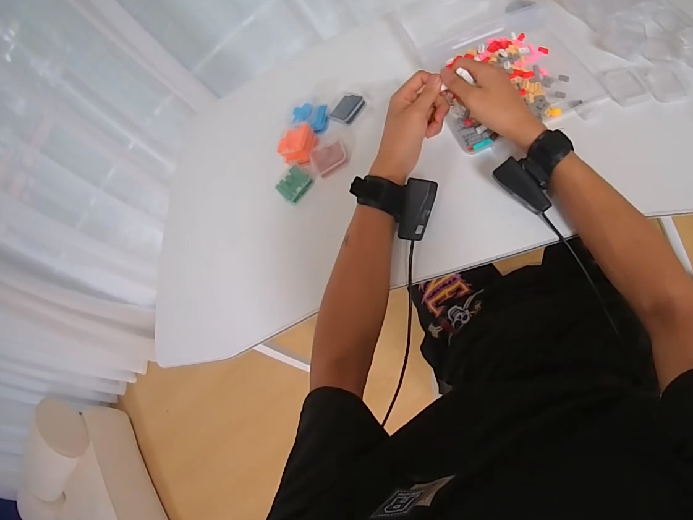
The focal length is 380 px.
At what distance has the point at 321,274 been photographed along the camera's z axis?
0.523 m

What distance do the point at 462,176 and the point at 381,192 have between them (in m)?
0.109

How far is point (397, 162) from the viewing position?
16.49 inches

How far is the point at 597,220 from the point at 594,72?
0.804ft

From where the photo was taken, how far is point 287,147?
0.567 m

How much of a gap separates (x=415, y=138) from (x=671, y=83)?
1.201 ft

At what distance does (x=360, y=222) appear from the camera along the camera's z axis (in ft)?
1.388

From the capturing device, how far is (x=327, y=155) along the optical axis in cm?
54.8

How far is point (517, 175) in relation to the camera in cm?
36.3

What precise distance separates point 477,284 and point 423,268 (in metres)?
0.185

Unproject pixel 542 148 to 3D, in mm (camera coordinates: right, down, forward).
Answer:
(190, -110, 325)

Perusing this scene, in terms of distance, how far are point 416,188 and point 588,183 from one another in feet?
0.608

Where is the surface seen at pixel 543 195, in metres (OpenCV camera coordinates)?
(0.204, -0.067, 0.354)

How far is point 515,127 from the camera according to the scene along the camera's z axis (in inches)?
13.74

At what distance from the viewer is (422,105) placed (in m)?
0.402

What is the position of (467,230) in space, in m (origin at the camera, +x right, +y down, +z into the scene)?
(0.139, -0.034, 0.419)

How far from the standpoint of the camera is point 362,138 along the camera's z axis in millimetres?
541
